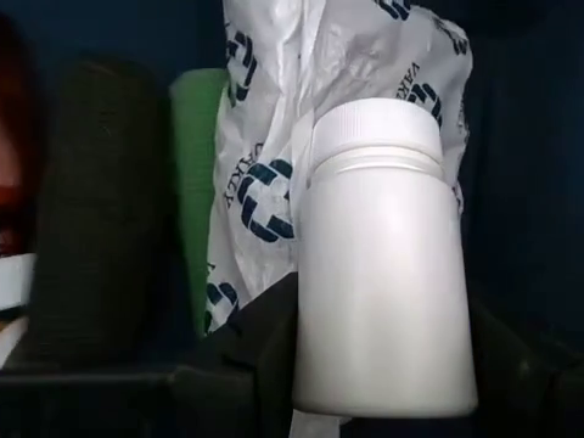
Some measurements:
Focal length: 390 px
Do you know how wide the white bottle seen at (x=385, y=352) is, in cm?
approx. 3.8 cm

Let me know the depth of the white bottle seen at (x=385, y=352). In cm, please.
approx. 7.6 cm

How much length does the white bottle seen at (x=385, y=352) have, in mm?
approx. 70 mm

